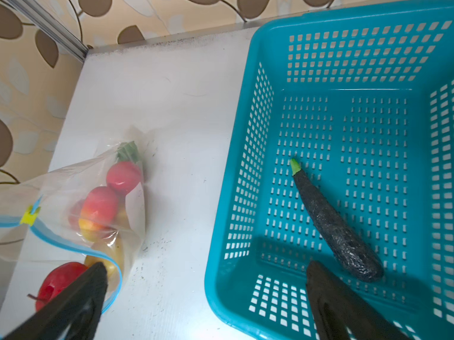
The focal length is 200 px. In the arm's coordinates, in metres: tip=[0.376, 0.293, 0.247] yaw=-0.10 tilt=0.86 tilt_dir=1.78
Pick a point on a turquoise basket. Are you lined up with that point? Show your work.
Turquoise basket: at (254, 109)
Spot straight below the gripper: (255, 246)
Gap right in the picture ≈ 0.020 m
Gap up in the picture ≈ 0.171 m
Picture right, in the arm's axes = (cos(yaw), sin(yaw)) = (cos(-0.10), sin(-0.10)) = (0.995, -0.100)
Picture up, in the arm's axes = (-sin(yaw), cos(yaw)) = (0.100, 0.995)
Move = gap right * picture right + gap up * picture up = 0.020 * (0.995, -0.100) + 0.171 * (0.100, 0.995) = (0.037, 0.168) m
Goal = tip + move = (0.376, 0.293) + (0.037, 0.168) = (0.413, 0.461) m
Distance to move = sqrt(0.037^2 + 0.168^2) = 0.172 m
Lined up (within 0.02 m)? 0.172 >= 0.02, so no
